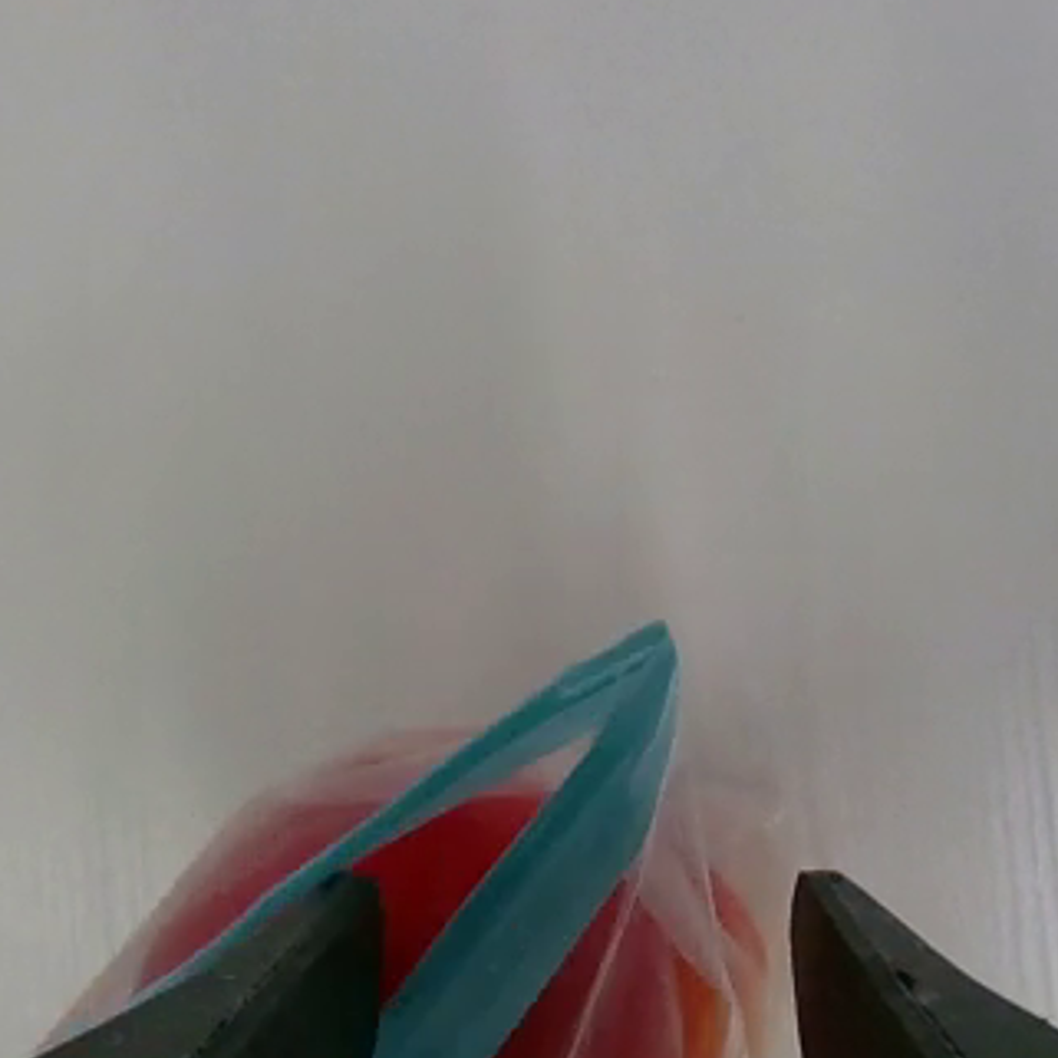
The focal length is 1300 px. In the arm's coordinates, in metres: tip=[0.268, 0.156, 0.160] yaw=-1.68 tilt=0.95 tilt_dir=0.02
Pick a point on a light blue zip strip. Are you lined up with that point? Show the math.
Light blue zip strip: at (496, 957)
Spot straight below the gripper: (705, 858)
Offset right in the image ≈ -0.014 m
Offset up in the image ≈ -0.009 m
Image right, in the arm's axes = (cos(yaw), sin(yaw)) = (cos(-1.68), sin(-1.68)) = (-0.109, -0.994)
Image up, in the arm's axes = (-sin(yaw), cos(yaw)) = (0.994, -0.109)
Move = offset right × image right + offset up × image up = -0.014 × (-0.109, -0.994) + (-0.009) × (0.994, -0.109) = (-0.007, 0.015) m
Goal = tip + move = (0.268, 0.156) + (-0.007, 0.015) = (0.261, 0.171) m
Length of the move = √((-0.007)² + 0.015²) = 0.017 m
Lined up (within 0.02 m)? 0.017 < 0.02, so yes
